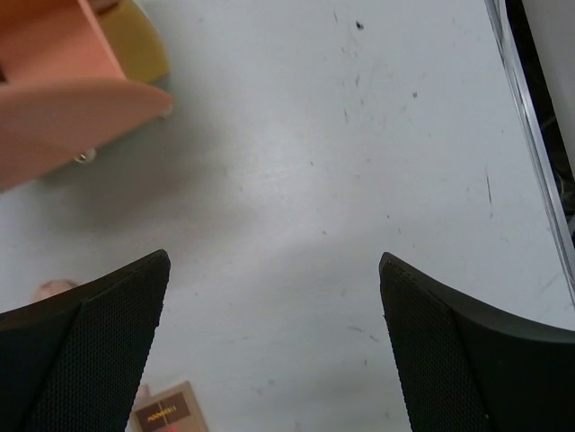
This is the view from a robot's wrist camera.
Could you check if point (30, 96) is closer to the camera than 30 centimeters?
yes
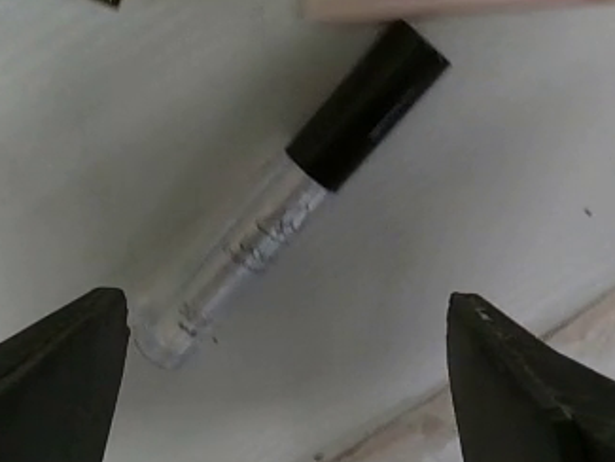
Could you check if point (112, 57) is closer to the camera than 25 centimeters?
yes
